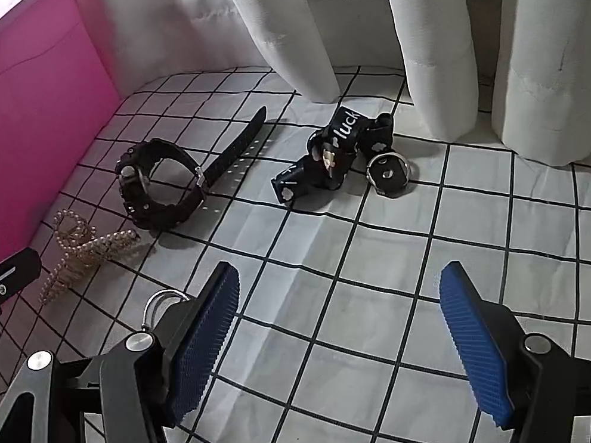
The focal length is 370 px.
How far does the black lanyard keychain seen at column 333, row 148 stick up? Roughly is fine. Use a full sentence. As it sits, the black lanyard keychain seen at column 333, row 148 is 3 centimetres tall.
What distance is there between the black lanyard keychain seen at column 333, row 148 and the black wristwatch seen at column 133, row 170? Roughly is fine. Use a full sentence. The actual distance between the black lanyard keychain seen at column 333, row 148 and the black wristwatch seen at column 133, row 170 is close to 14 centimetres.
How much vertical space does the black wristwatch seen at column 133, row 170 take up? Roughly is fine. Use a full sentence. As it sits, the black wristwatch seen at column 133, row 170 is 5 centimetres tall.
